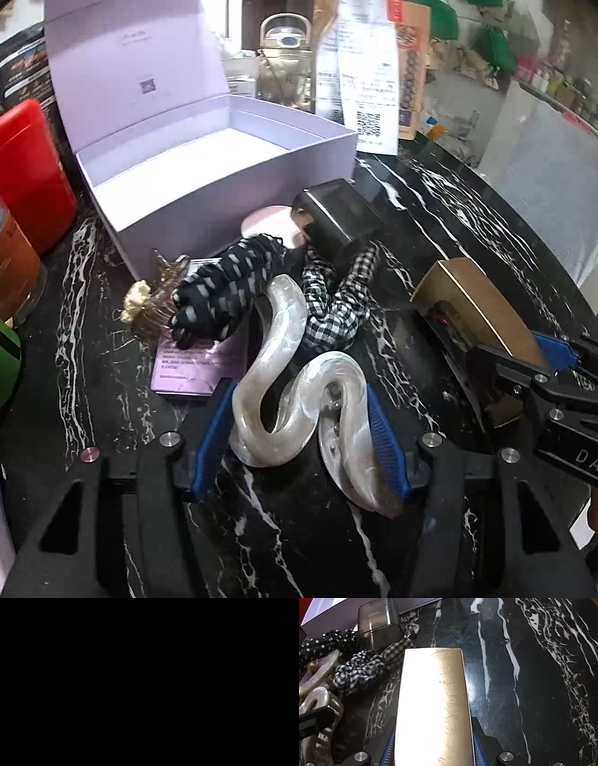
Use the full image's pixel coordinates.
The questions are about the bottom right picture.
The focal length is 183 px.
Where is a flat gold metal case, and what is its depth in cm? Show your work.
Pixel: (435, 716)
Endpoints: (397, 718), (470, 718)
Size in the image = 470 − 397 = 73 px
Actual size ≈ 4.3 cm
Distance = focal length × actual size / size in the image = 183 × 4.3 / 73 = 10.8 cm
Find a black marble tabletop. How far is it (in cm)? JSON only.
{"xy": [555, 654], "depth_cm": 15.7}
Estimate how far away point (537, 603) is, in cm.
21.0
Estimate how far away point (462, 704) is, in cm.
10.9
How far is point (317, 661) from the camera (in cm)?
17.3
